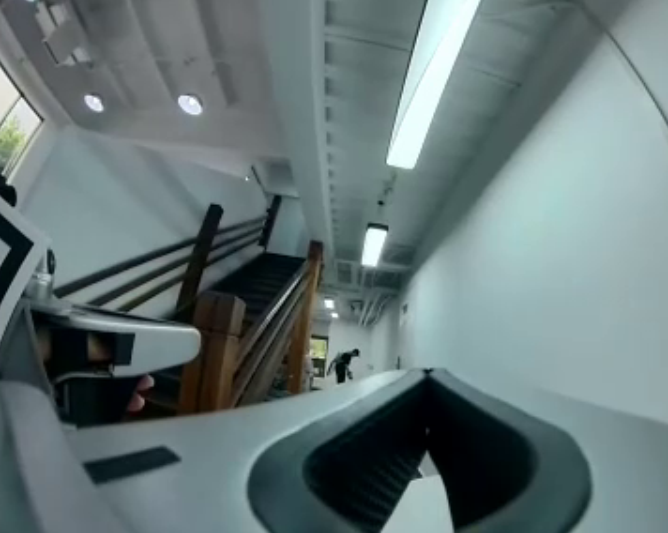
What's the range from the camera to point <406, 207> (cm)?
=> 283.2 cm
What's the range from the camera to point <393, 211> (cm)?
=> 295.9 cm
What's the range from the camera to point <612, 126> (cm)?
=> 53.8 cm
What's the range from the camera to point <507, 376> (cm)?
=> 111.5 cm
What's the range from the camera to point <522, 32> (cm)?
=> 90.4 cm
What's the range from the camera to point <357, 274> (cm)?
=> 408.3 cm
